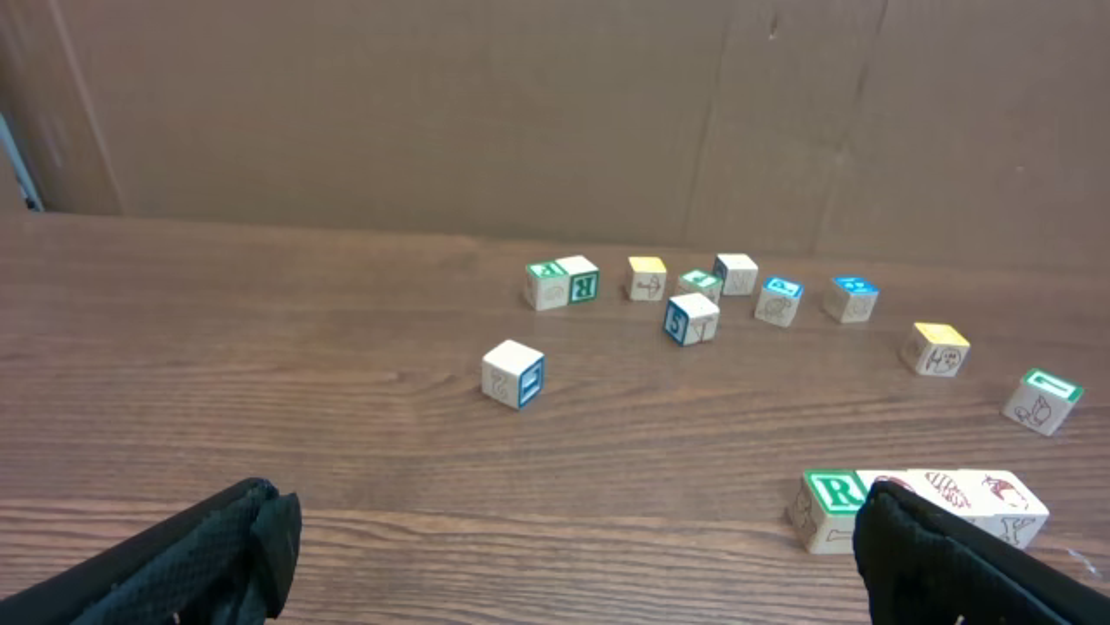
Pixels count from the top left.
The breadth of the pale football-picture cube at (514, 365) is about 0.044 metres.
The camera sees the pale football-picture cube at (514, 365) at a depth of 0.365 metres.
